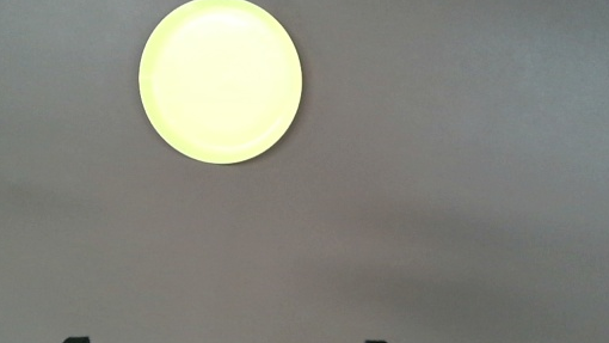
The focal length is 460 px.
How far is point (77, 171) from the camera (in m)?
0.570
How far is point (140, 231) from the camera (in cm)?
58.0
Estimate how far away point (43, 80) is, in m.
0.549
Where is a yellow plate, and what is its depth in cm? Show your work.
Location: (219, 73)
Edges: (139, 80), (301, 80)
Apparent span = 301 - 139 = 162 px
Actual span ≈ 18.6 cm
Distance = focal length * actual span / apparent span = 460 * 18.6 / 162 = 52.8 cm
